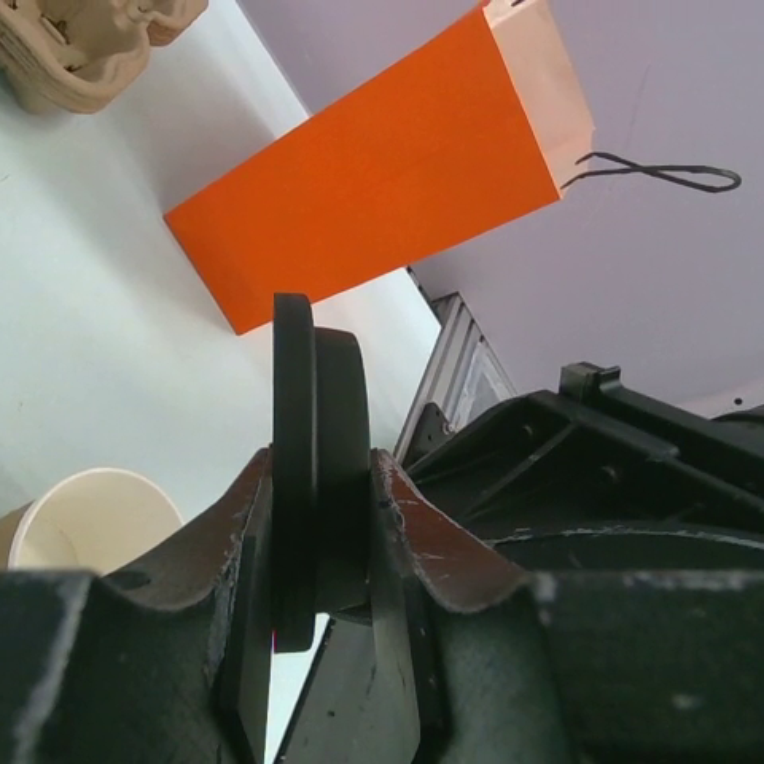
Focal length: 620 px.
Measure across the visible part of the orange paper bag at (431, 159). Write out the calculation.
True size ≈ 34.0 cm
Opposite edges: (218, 303), (572, 65)
Size in the image = √((572 - 218)² + (303 - 65)²) = 427 px
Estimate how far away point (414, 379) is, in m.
0.71
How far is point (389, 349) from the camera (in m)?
0.68
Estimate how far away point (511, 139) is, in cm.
34.4
